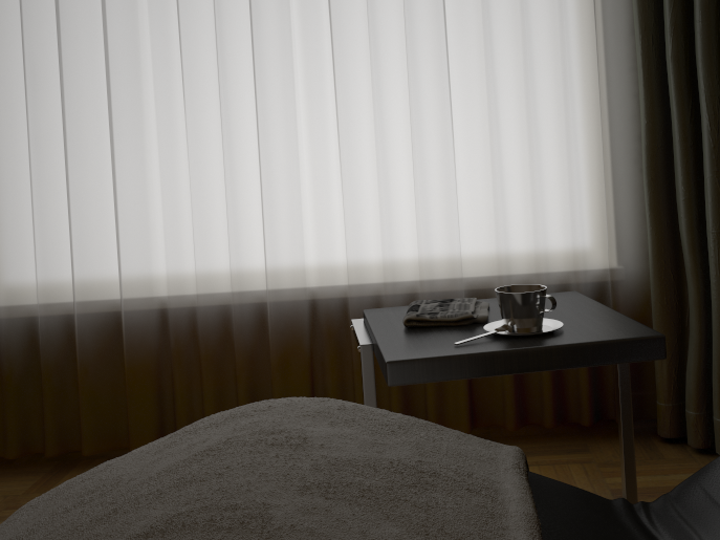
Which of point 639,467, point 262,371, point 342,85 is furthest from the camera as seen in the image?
point 262,371

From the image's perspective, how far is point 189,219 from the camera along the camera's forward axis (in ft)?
9.01

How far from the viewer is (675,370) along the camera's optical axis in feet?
8.45

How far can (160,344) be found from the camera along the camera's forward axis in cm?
281

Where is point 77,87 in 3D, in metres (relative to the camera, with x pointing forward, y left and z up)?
(2.70, 0.82, 0.53)

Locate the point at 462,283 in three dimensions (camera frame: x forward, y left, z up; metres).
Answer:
(2.67, -0.30, -0.04)

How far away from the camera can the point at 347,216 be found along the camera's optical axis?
105 inches

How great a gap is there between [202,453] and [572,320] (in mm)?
853

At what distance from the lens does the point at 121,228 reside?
8.93ft

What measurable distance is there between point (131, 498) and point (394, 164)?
5.47ft

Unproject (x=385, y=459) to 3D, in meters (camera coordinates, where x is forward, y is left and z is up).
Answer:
(1.23, -0.03, -0.24)

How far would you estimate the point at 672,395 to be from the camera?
2583mm

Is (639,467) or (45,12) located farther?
(45,12)

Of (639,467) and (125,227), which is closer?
(639,467)

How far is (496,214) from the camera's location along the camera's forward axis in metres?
2.63

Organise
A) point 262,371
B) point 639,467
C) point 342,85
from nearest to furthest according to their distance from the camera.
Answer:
point 639,467 → point 342,85 → point 262,371

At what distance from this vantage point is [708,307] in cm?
247

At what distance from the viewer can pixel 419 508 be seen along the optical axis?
1105mm

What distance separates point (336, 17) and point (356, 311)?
850 millimetres

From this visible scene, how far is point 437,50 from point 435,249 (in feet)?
1.87

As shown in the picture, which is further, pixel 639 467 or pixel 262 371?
pixel 262 371

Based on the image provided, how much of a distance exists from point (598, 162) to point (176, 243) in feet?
4.11

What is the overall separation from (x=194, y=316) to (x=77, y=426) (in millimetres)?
484
